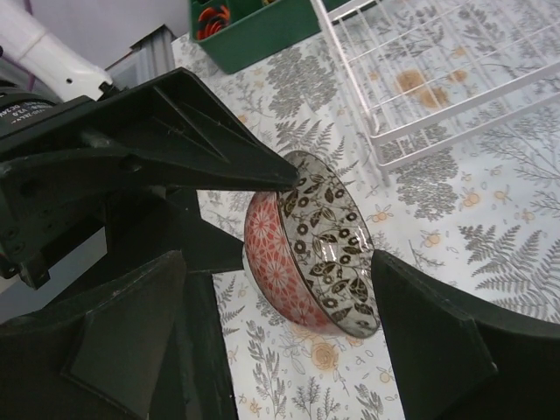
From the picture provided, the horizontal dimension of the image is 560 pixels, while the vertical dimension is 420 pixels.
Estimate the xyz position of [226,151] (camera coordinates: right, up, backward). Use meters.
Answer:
(-0.026, 0.029, -0.162)

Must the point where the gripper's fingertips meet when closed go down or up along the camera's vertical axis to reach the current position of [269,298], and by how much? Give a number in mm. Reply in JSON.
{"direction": "down", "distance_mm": 25}

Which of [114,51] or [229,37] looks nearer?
[229,37]

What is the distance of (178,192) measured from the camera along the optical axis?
0.533 meters

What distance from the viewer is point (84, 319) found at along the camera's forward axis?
0.075 metres

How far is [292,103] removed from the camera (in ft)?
1.671

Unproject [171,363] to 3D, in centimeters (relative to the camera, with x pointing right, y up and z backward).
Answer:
(-13.7, -18.9, -43.1)

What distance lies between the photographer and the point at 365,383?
1.116 ft

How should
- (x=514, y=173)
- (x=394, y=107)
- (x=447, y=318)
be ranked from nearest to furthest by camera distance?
(x=447, y=318), (x=514, y=173), (x=394, y=107)

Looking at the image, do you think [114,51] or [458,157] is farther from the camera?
[114,51]

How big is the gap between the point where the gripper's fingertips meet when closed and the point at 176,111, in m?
0.081

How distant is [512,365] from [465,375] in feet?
0.056

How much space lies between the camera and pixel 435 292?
9.4 cm

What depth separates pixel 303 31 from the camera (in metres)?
0.531

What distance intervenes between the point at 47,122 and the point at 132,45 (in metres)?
0.745

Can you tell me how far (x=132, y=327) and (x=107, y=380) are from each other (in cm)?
1.6

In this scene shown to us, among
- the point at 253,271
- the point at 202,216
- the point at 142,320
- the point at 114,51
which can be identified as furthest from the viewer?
the point at 114,51

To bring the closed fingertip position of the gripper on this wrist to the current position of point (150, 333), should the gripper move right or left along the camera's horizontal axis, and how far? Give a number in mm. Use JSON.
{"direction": "left", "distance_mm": 40}

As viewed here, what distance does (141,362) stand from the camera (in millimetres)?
103

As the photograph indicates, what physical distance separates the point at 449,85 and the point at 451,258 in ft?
0.716

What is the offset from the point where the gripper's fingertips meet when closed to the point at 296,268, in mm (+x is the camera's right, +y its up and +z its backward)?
(9, -6, -8)

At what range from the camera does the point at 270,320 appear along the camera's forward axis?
1.322 feet

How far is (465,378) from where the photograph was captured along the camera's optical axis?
7.2 cm

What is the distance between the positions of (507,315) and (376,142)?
10.08 inches

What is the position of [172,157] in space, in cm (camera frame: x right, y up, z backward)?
(-4.4, 2.4, -14.2)

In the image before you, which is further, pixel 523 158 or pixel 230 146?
pixel 523 158

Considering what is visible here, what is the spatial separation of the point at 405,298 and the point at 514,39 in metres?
0.452
